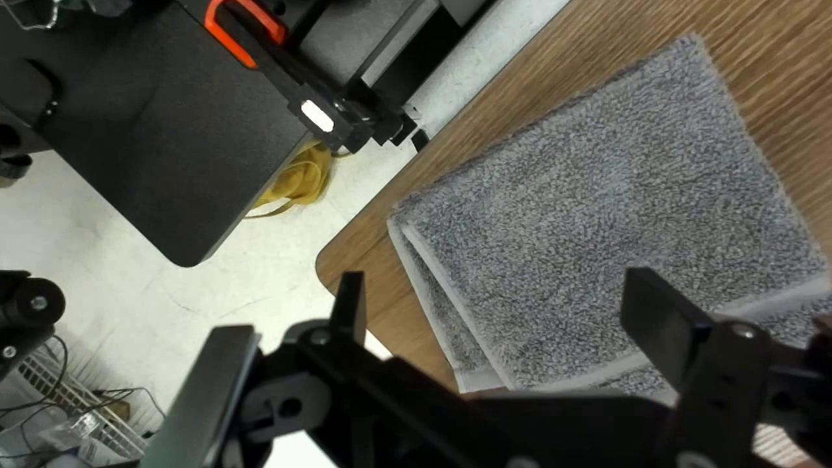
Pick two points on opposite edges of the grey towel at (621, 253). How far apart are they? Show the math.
True span ≈ 17.6 cm
Opposite edges: (475, 338), (772, 167)
Apparent span = sqrt((772 - 475)^2 + (338 - 167)^2) = 343 px
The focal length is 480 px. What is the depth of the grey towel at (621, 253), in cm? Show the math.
Depth = focal length * true span / apparent span = 480 * 17.6 / 343 = 24.6 cm
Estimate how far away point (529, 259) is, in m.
0.267
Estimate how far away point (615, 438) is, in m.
0.084
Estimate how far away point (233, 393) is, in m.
0.093
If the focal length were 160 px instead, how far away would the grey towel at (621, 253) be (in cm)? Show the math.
Depth = focal length * true span / apparent span = 160 * 17.6 / 343 = 8.2 cm
